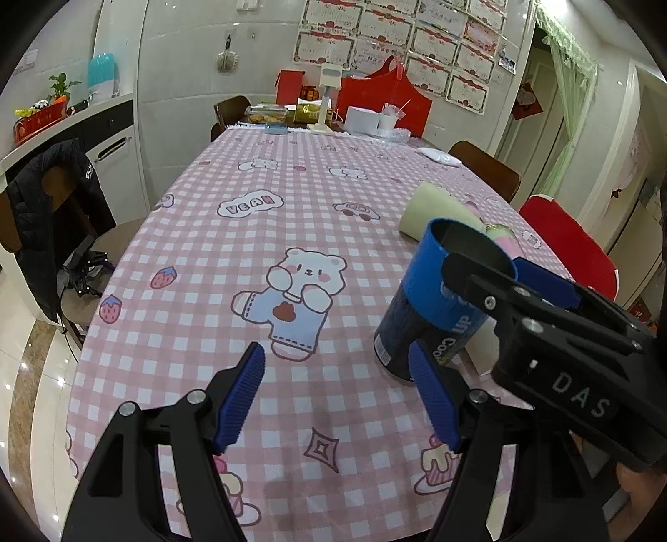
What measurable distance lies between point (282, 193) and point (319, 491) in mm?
371

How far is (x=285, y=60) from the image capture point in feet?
2.813

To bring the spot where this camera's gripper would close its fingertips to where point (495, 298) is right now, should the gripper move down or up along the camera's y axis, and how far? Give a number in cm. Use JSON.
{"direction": "up", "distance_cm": 2.8}

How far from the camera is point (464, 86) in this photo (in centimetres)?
100.2

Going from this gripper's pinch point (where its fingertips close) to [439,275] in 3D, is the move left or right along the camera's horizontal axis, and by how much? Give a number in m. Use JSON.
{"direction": "right", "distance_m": 0.056}

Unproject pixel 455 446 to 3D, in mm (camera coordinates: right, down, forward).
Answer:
(37, 52, 61)

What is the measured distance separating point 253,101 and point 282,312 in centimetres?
121.9

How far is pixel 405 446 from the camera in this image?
0.152 meters

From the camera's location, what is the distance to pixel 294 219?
0.327 metres

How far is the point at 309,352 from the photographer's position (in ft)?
0.646

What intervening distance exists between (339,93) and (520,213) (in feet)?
2.954

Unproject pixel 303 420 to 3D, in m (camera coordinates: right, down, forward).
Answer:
(-0.022, 0.097, 0.157)

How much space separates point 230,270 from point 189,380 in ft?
0.391

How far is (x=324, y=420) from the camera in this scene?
0.525 ft

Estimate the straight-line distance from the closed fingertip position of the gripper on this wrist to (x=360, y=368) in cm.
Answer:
7.7

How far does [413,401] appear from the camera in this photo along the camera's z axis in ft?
0.592

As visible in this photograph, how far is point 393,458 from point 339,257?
211mm

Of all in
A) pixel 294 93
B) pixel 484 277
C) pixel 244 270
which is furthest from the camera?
pixel 294 93

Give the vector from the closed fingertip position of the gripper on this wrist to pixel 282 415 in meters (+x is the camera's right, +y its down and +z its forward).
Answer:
(-0.036, 0.059, 0.026)

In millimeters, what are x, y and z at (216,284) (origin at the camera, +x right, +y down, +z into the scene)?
(-112, 5, 226)

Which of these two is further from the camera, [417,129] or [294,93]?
[417,129]

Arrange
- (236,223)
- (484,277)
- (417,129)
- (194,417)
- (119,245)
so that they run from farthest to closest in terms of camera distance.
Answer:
(417,129)
(119,245)
(236,223)
(484,277)
(194,417)

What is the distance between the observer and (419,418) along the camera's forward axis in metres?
0.170

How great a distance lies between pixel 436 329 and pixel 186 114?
1.422 meters

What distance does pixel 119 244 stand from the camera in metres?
0.621

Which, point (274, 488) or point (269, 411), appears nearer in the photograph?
point (274, 488)

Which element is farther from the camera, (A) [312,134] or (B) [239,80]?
(B) [239,80]
